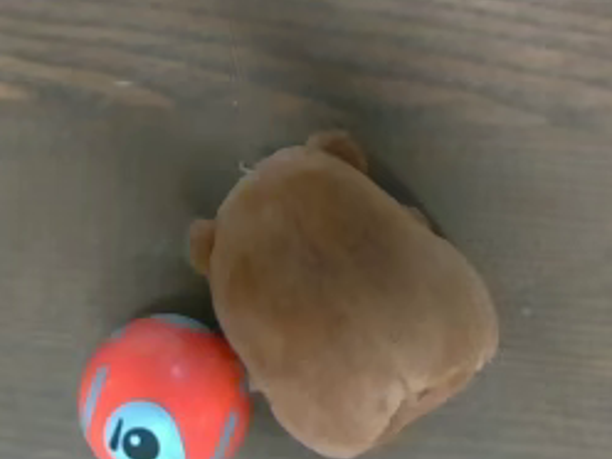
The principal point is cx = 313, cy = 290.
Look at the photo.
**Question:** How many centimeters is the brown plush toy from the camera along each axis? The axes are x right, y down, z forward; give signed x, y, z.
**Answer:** (1.1, 0.7, 23.7)

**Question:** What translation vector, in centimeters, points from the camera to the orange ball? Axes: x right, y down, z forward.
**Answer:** (-4.8, 3.1, 25.6)

